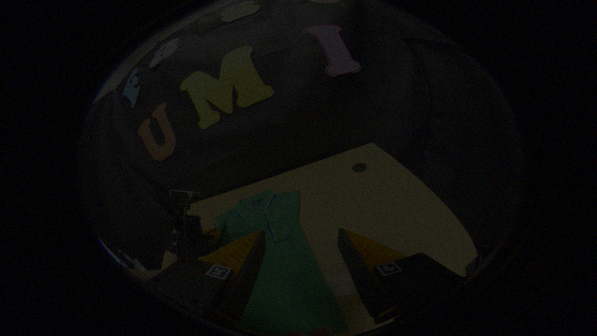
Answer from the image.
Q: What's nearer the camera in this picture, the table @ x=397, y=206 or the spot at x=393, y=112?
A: the table @ x=397, y=206
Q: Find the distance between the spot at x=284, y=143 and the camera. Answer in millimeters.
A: 596 millimeters
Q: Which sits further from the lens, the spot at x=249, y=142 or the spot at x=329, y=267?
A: the spot at x=249, y=142
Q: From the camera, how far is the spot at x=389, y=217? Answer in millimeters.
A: 316 millimeters
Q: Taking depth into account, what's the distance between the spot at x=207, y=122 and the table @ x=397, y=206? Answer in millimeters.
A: 752 millimeters
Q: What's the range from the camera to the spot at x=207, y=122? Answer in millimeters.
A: 505 millimeters
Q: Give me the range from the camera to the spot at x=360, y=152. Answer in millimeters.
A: 598 millimeters
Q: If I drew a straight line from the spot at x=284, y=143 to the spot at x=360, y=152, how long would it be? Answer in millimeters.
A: 324 millimeters
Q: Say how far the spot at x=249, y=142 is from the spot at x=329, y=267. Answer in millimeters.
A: 554 millimeters
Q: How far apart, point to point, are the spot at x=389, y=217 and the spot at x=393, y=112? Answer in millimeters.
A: 538 millimeters
